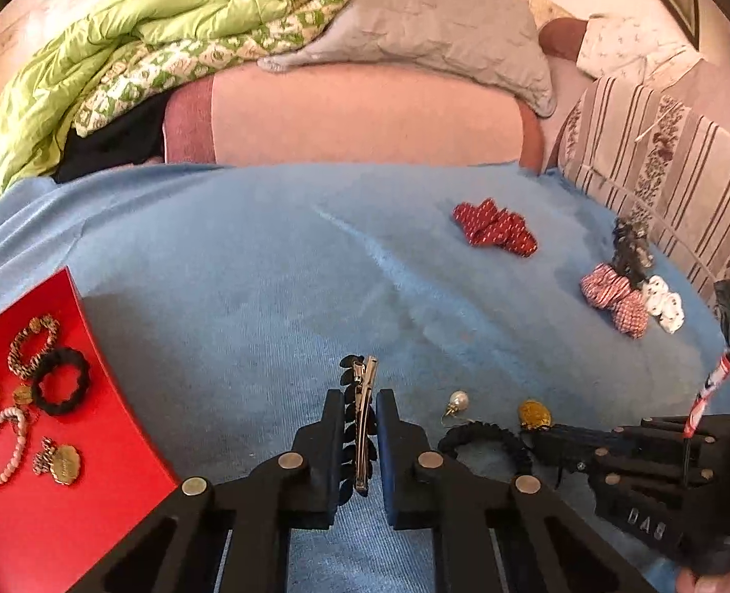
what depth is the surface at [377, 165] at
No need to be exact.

About 0.49 meters from the camera.

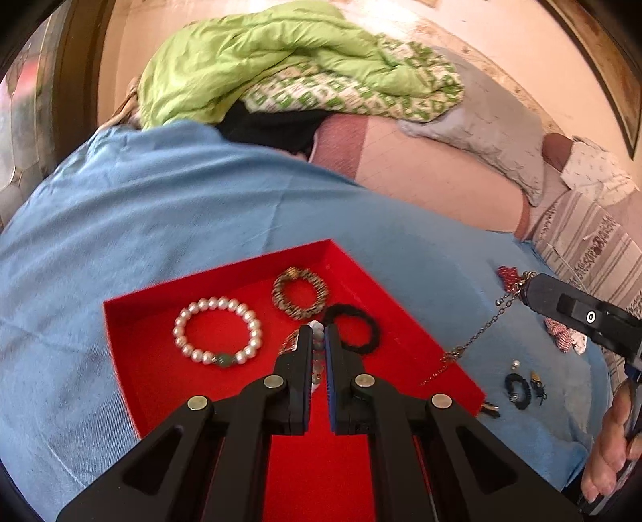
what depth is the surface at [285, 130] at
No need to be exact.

About 0.52 meters from the camera.

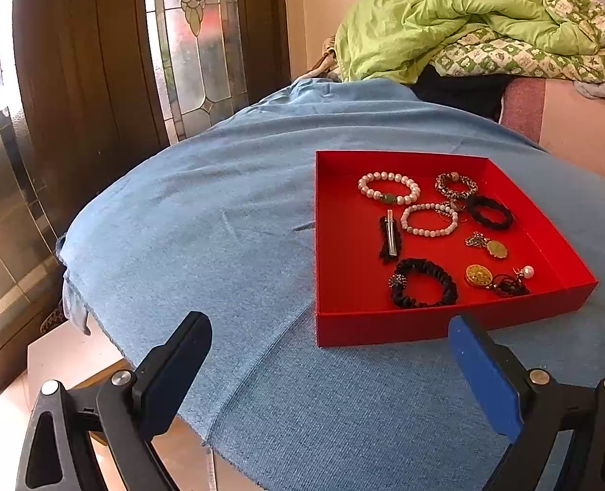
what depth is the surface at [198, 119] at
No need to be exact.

About 0.91 meters from the camera.

